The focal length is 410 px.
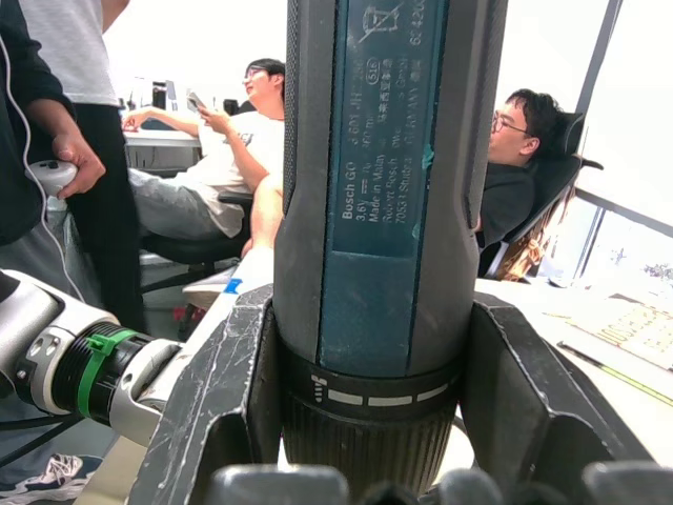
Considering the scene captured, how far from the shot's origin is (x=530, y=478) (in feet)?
0.199

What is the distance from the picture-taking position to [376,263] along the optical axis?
0.064 meters

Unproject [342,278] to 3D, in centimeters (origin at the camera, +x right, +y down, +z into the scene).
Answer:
(0.1, 0.4, 6.5)

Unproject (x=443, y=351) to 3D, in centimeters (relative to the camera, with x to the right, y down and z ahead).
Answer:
(1.8, 1.7, 7.1)

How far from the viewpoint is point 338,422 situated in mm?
73

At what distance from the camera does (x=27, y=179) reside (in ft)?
2.076

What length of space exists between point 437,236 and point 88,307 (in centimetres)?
28.2

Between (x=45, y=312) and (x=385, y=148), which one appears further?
(x=45, y=312)

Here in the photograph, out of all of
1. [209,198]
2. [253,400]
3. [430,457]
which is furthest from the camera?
[209,198]

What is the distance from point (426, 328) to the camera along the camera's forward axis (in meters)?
0.068

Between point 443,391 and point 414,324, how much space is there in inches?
0.69

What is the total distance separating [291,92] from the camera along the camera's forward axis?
6.5 centimetres

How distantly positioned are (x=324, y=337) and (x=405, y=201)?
0.026 meters

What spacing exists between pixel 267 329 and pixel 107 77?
1.011 m

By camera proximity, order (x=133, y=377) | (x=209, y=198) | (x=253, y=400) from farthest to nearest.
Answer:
(x=209, y=198) > (x=133, y=377) > (x=253, y=400)

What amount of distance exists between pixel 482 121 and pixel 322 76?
2.6cm

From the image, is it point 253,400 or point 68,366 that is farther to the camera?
point 68,366

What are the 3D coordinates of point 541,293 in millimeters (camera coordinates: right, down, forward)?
(303, 64, 617)

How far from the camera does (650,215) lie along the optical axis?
40.74 inches

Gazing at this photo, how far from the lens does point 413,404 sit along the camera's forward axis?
0.236ft

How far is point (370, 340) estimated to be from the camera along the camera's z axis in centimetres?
6.7

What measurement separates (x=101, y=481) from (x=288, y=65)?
30.7 centimetres

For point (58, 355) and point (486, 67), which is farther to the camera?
point (58, 355)
